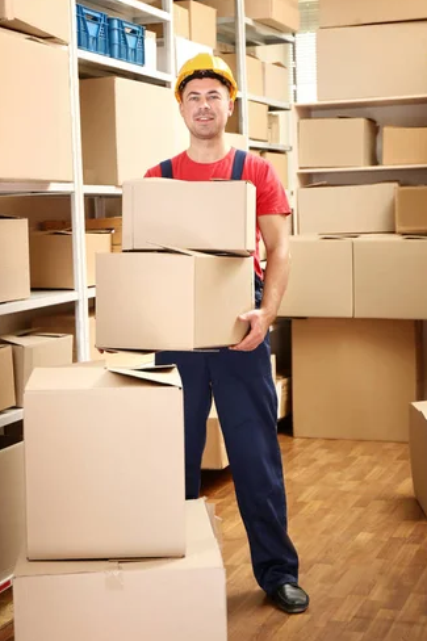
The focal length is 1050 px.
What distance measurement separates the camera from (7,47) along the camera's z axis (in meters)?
2.77

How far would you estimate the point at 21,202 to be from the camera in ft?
12.7

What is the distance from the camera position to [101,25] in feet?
11.6

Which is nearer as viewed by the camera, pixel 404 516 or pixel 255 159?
pixel 255 159

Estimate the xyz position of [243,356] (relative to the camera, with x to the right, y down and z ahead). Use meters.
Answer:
(0.08, 0.10, 2.80)

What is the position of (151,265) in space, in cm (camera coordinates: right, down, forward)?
(-14, -12, 236)

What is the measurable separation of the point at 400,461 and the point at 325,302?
2.71ft

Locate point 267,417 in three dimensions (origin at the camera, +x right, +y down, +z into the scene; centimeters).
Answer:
(15, 26, 286)

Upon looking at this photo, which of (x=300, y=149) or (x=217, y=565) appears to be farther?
(x=300, y=149)

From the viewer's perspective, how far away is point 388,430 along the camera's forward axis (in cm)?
509

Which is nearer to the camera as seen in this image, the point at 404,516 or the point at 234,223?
the point at 234,223

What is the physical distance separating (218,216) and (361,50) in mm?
3049

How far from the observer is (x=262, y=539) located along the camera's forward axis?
2.96m

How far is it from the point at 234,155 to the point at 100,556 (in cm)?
116

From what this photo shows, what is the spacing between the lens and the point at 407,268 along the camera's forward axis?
485cm

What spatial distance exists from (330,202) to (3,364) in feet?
8.86

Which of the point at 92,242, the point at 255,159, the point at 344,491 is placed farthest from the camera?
the point at 344,491

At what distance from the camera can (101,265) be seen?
95.0 inches

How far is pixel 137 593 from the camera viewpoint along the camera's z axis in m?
2.12

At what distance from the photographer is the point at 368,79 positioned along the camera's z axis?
17.0 ft

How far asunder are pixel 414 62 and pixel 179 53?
1442 millimetres

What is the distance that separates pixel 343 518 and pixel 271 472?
3.46ft

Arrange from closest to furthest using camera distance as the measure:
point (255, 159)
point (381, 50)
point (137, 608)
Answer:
point (137, 608) → point (255, 159) → point (381, 50)
